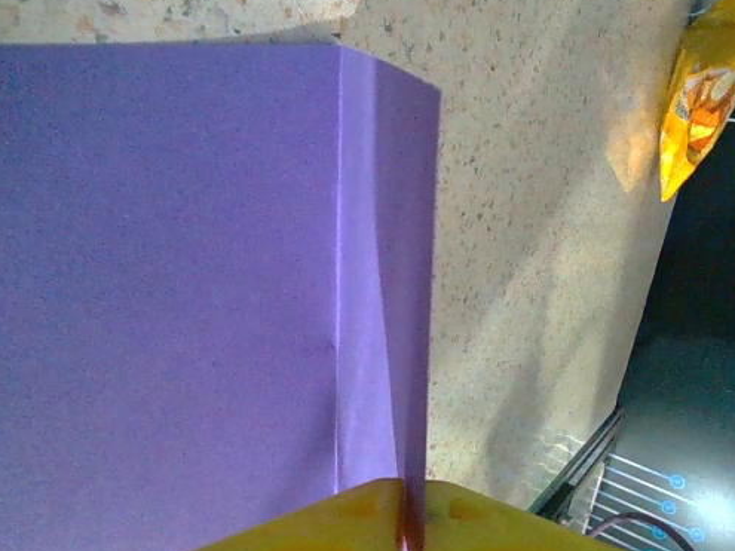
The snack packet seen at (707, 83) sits 0.369 m from the camera.
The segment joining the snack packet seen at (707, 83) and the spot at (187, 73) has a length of 0.376 m.
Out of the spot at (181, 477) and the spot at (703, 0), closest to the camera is the spot at (181, 477).
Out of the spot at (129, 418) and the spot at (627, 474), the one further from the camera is the spot at (627, 474).
